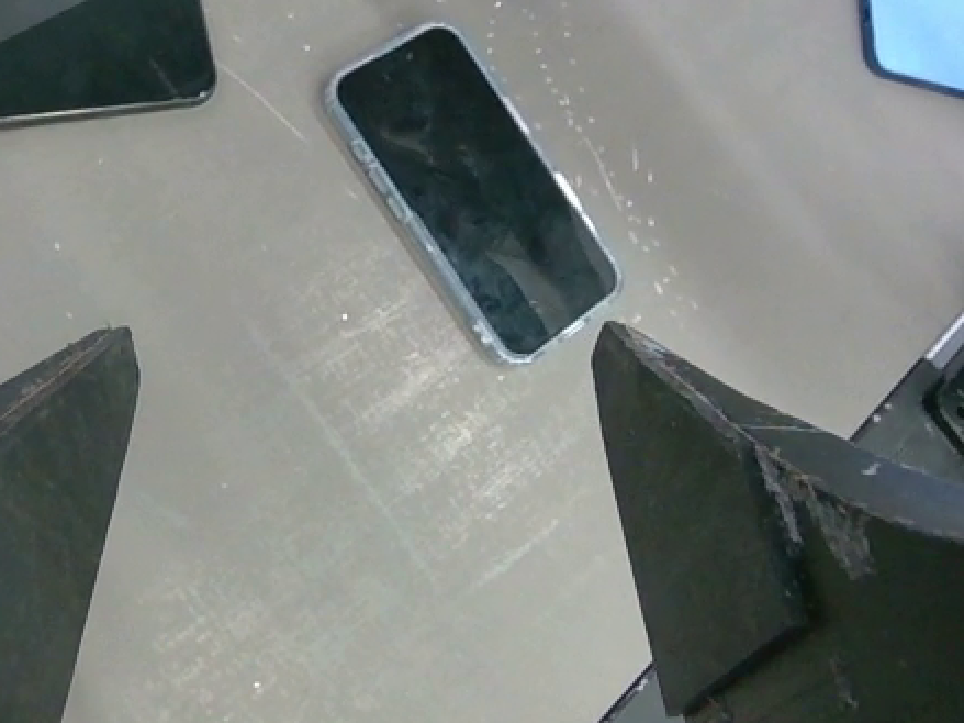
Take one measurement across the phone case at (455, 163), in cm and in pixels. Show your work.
Real size ≈ 15.2 cm
Opposite edges: (377, 48), (571, 333)
Size in the image = √((571 - 377)² + (333 - 48)²) = 345 px
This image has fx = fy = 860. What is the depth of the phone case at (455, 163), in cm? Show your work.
Distance = focal length · real size / size in the image = 860 · 15.2 / 345 = 37.9 cm
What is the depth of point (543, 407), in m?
0.371
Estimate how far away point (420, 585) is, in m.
0.338
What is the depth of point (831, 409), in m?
0.411
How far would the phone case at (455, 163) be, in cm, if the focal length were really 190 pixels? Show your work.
Distance = focal length · real size / size in the image = 190 · 15.2 / 345 = 8.4 cm
